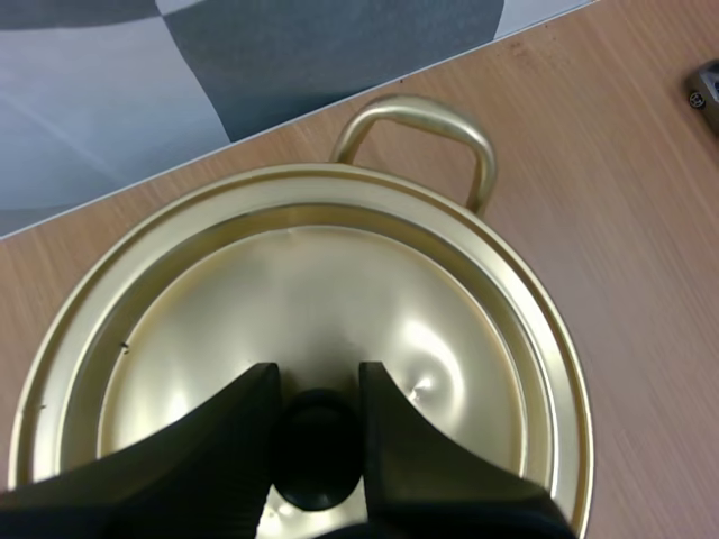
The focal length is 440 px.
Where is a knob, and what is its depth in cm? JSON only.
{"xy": [317, 450], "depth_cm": 11.2}
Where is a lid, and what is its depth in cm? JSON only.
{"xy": [338, 292], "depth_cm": 14.6}
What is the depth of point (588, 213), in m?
0.23
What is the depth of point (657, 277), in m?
0.23
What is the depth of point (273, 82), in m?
0.20
